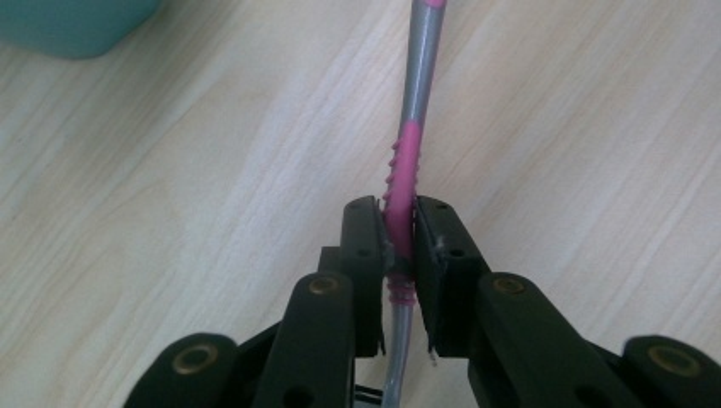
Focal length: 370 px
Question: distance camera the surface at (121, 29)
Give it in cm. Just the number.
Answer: 13.4

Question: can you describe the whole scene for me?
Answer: a black two-fingered gripper is holding a thin grey and pink stick-like object, which looks like a toothbrush handle, over a pale wood-grain surface. the pink grip section has small ridges along its sides. part of a smooth teal object shows in the top left corner.

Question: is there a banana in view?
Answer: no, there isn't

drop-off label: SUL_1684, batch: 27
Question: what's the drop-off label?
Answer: SUL_1684

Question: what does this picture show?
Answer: a black gripper pinching a slim grey and pink handle above a light wood-grain surface, with a bit of something teal in the corner.

